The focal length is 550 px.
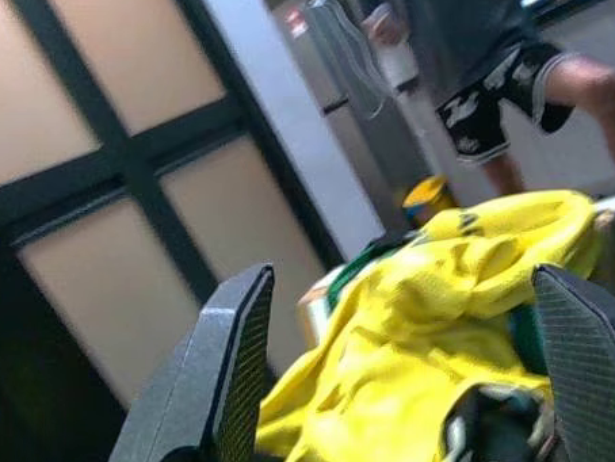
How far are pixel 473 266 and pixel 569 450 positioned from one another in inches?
8.61

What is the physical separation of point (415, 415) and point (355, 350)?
0.222ft

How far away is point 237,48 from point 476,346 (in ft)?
3.379

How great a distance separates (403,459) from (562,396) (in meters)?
0.198

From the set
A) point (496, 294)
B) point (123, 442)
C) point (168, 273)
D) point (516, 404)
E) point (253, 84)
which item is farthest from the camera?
point (253, 84)

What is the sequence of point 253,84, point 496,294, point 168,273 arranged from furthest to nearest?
point 253,84, point 168,273, point 496,294

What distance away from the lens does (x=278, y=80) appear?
4.150 feet

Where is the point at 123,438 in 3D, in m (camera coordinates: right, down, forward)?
(-0.023, 0.026, 0.072)

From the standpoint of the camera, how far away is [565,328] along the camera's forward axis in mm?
96

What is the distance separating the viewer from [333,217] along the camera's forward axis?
127.8 centimetres

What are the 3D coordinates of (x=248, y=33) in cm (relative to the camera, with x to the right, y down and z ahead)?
(-13.4, -44.8, 124.2)

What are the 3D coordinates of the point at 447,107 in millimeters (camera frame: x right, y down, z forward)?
(356, -315, 1374)

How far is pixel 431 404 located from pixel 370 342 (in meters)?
0.063

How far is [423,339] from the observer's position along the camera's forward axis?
32.8 centimetres

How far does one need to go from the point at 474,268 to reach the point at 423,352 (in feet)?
0.199

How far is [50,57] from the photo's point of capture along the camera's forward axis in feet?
3.112

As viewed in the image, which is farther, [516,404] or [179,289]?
[179,289]

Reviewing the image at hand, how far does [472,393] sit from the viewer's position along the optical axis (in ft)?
0.830

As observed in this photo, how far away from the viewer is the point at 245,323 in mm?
88

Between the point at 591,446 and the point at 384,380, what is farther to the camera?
the point at 384,380

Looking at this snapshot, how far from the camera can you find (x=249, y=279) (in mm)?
101

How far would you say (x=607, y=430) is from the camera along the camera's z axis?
79 millimetres

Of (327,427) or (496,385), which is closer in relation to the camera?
(496,385)
